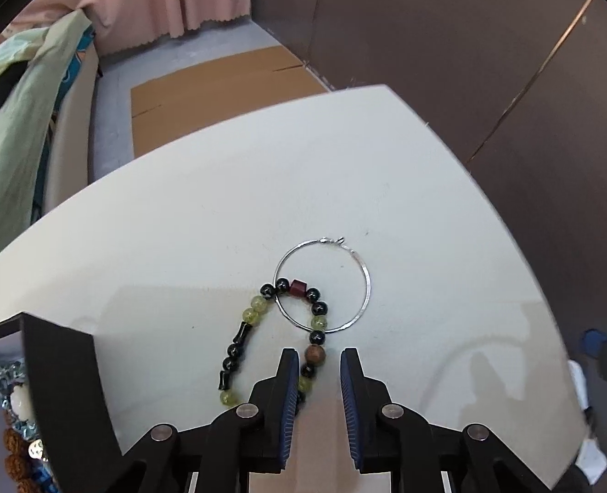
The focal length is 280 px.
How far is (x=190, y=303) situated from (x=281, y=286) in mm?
48

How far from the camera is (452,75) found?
46.1cm

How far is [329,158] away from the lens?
18.0 centimetres

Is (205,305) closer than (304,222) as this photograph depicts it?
Yes

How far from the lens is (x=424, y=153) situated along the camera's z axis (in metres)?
0.189

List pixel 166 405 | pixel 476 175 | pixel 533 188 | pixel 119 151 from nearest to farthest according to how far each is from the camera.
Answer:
1. pixel 166 405
2. pixel 533 188
3. pixel 476 175
4. pixel 119 151

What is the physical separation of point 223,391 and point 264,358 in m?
0.026

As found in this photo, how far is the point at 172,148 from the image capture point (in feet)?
0.582

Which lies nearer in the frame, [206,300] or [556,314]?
[206,300]

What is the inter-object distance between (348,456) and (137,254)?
0.517 ft

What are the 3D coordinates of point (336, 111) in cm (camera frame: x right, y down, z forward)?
(2.4, -10.5, 20.1)

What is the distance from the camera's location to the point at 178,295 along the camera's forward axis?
0.137 metres

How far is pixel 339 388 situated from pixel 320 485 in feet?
0.174

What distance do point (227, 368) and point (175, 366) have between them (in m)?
0.028

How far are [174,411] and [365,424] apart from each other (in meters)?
0.098

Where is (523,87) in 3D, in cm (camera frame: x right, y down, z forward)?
(37.6, -30.2, 32.8)

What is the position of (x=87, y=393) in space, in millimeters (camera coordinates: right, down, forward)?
(-111, 68, 97)

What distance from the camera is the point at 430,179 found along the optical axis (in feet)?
0.588

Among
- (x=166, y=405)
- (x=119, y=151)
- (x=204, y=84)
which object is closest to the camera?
(x=166, y=405)

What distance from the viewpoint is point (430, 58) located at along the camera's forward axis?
48.6 centimetres

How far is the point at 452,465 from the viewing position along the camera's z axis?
5.2 cm

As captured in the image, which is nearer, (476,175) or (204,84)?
(476,175)

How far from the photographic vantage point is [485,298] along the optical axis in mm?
146
